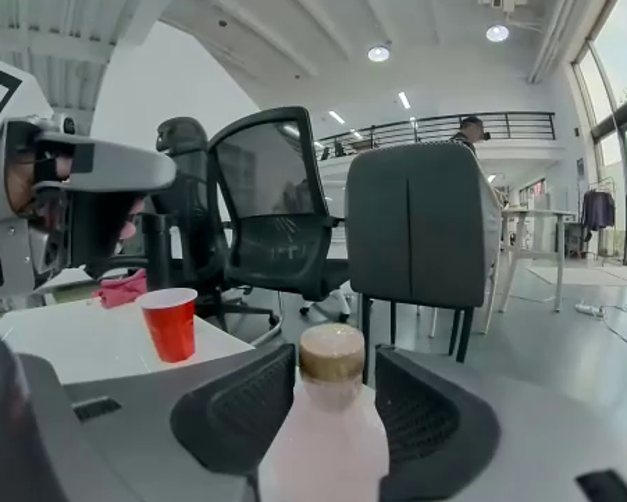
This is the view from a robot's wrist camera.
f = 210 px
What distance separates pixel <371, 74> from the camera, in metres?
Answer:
~4.66 m
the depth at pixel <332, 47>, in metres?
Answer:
~4.42 m
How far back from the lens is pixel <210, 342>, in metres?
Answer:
~0.27 m
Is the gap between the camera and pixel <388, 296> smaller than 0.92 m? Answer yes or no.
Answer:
Yes
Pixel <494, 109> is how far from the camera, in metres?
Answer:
~3.61 m
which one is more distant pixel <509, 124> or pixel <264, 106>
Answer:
Pixel <264, 106>
